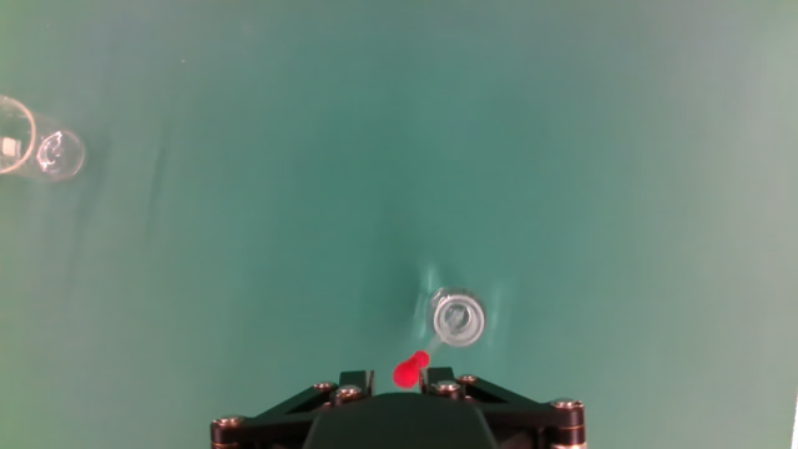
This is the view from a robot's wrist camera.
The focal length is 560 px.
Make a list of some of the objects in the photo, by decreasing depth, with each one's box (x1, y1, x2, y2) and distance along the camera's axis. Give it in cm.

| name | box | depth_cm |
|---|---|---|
| clear glass beaker | [0, 96, 86, 181] | 49.9 |
| small glass vial | [429, 288, 486, 347] | 41.0 |

